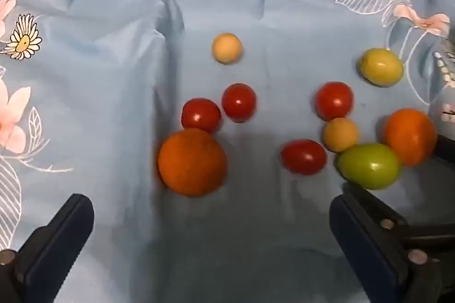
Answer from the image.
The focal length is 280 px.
The round orange at (x=191, y=161) measures 4.0 cm across.
Looking at the light blue flowered cloth and the small green oval fruit at (x=370, y=165), the one further back is the small green oval fruit.
